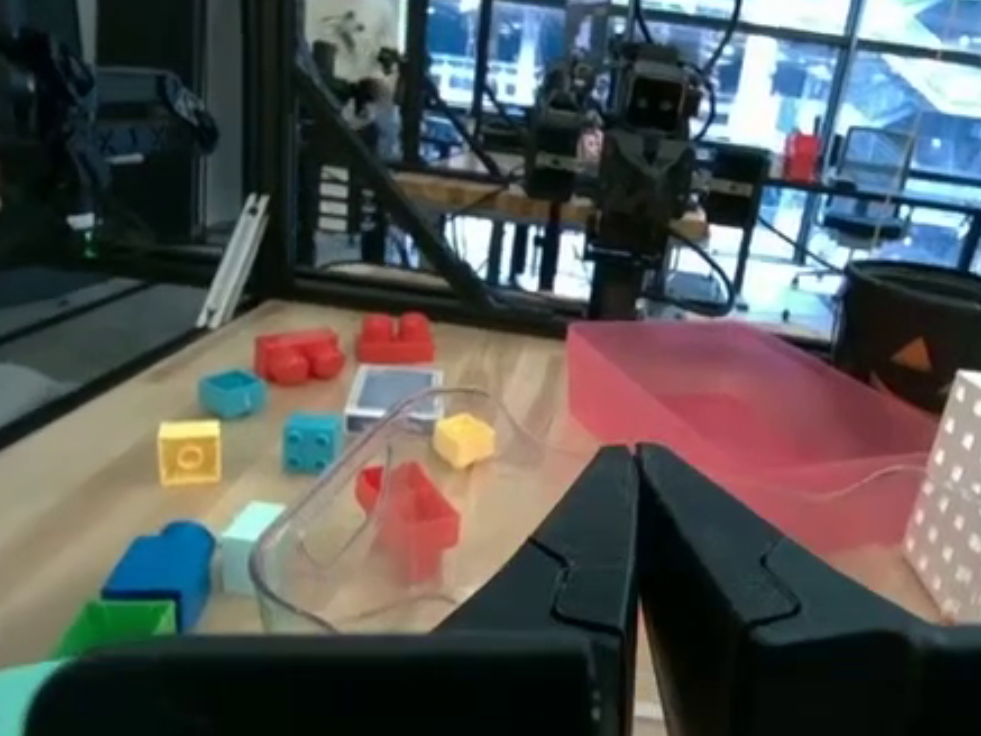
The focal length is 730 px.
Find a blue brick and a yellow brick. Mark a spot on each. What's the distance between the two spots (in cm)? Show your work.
Blue brick: pixel (315, 429), depth ≈ 44.8 cm
Yellow brick: pixel (189, 440), depth ≈ 42.2 cm
Difference in the image plane ≈ 6.4 cm
Depth difference = 44.8 − 42.2 = 2.6 cm
Straight-line distance = √(difference in the image plane² + depth difference²) = √(6.4² + 2.6²) = 6.9 cm
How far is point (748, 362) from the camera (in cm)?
67.2
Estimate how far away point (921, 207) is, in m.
3.645
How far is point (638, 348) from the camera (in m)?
0.639
